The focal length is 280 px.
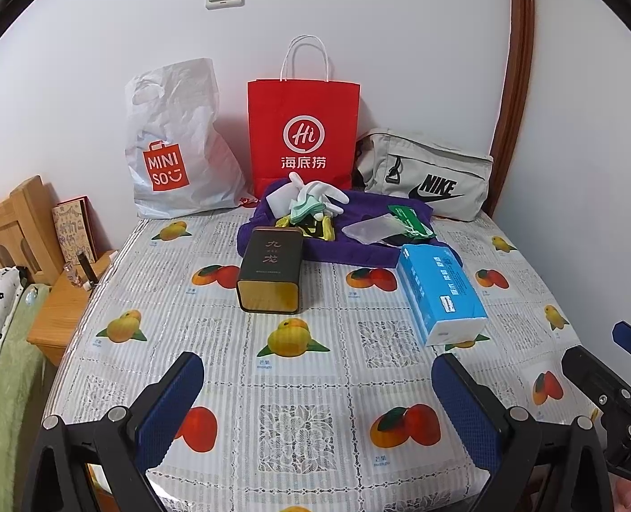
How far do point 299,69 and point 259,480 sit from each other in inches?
29.51

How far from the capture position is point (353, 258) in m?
0.452

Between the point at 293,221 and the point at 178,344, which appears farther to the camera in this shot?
the point at 293,221

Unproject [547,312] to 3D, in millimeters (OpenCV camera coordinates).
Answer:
(449, 99, 385)

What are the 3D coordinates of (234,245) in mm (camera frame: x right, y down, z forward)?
(-146, -20, 485)

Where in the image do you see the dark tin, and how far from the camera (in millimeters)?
(271, 275), 340 millimeters

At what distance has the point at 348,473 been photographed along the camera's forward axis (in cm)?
20.8

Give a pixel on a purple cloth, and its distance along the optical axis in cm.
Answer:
(358, 252), 44.6 cm

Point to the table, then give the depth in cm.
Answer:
(98, 306), 34.3 cm

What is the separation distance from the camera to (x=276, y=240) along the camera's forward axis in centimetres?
39.4

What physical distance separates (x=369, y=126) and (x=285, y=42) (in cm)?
30.7

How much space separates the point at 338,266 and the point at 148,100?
0.452 metres

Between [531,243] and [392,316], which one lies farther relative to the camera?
[531,243]

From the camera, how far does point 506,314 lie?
1.261 ft

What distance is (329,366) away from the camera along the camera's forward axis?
309 millimetres

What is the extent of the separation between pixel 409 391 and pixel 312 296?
193mm

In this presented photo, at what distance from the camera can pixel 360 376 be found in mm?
298

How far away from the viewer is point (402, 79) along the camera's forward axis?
579 mm

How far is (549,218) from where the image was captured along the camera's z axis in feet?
1.805

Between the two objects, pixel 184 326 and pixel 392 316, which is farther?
pixel 392 316
